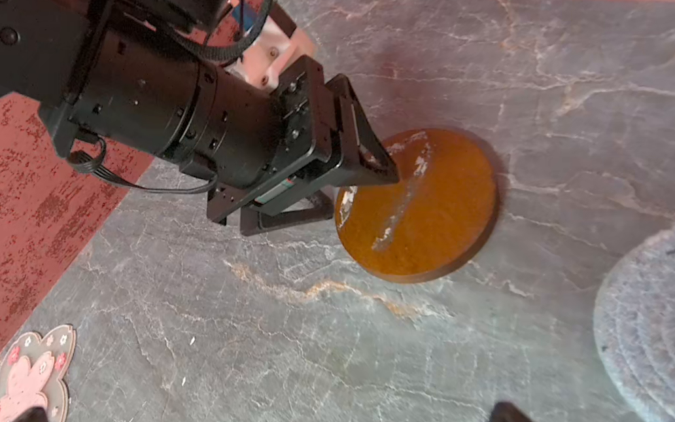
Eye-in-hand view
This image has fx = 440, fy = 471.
From the viewpoint of this photo, pixel (x=174, y=322) is 37.0 centimeters away.
From the viewpoint of this photo, pixel (x=483, y=165) is 30.4 centimeters away.
From the viewpoint of this photo, pixel (x=332, y=294) is 31.6 centimeters away.
